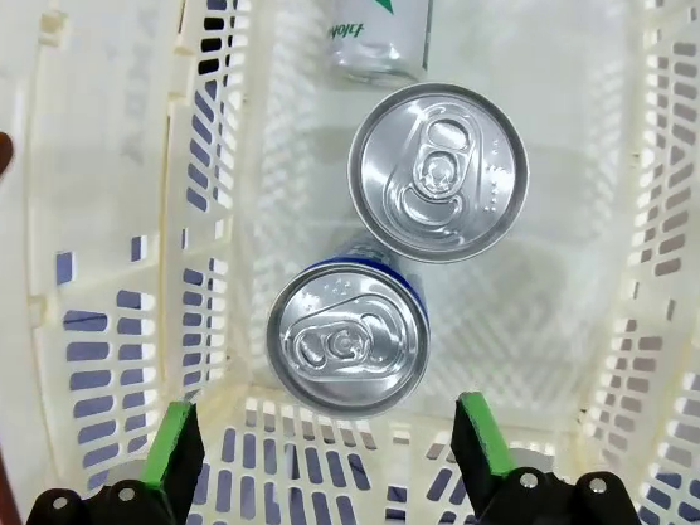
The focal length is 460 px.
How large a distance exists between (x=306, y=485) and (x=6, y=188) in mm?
180

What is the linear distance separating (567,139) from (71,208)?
0.811 feet

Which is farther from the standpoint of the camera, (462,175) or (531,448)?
(531,448)

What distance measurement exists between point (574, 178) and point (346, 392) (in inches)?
7.38

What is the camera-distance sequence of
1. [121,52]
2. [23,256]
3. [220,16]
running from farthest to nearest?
[220,16]
[121,52]
[23,256]

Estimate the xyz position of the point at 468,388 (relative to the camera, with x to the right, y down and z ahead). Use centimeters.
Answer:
(7.5, 7.8, 27.1)

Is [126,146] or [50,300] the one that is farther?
[126,146]

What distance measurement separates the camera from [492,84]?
23.9 cm

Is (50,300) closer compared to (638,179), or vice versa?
(50,300)

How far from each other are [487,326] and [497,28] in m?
0.176

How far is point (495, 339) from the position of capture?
0.264 m

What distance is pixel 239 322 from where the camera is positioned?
28.2 cm

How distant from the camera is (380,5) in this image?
0.193 metres

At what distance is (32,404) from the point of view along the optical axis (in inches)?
4.25

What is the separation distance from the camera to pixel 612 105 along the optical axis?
22.9cm

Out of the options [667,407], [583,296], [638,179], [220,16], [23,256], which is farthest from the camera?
[583,296]

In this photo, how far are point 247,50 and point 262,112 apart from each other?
3.8 cm

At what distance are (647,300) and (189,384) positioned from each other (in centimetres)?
24.8

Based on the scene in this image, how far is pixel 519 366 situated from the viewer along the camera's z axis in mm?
265

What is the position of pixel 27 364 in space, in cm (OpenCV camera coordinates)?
(-9.3, 2.9, 10.6)

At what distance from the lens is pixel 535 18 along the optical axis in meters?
0.227

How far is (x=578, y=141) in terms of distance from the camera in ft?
0.778

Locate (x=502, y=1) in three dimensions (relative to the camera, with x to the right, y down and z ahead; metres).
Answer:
(0.091, -0.153, 0.228)
